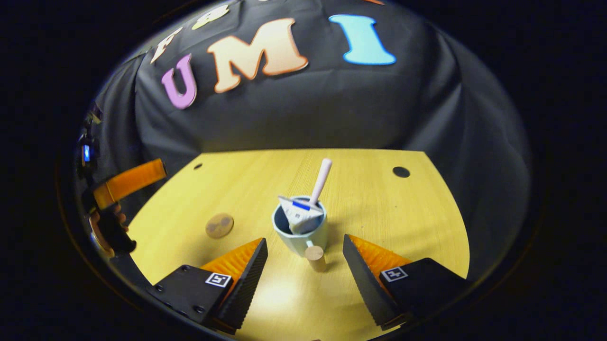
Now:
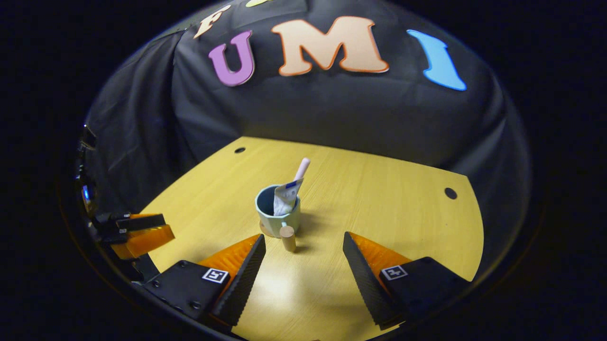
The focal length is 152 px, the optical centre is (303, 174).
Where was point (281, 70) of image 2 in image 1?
[216, 87]
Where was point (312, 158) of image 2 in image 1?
[257, 163]
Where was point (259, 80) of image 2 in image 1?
[203, 99]
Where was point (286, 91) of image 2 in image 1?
[226, 105]
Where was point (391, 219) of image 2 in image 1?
hidden
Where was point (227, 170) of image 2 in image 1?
[189, 183]
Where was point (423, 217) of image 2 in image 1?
[358, 201]
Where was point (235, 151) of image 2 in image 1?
[194, 168]
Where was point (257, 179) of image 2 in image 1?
[209, 187]
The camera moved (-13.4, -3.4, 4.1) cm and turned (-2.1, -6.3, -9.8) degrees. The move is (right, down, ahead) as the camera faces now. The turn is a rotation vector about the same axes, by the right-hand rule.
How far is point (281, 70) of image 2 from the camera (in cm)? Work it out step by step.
Match in image 1: (216, 87)
Lens distortion: too large to triangulate
Depth ≈ 38.2 cm
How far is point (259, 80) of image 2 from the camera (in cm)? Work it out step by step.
Match in image 1: (203, 99)
Lens distortion: too large to triangulate
Depth ≈ 42.9 cm
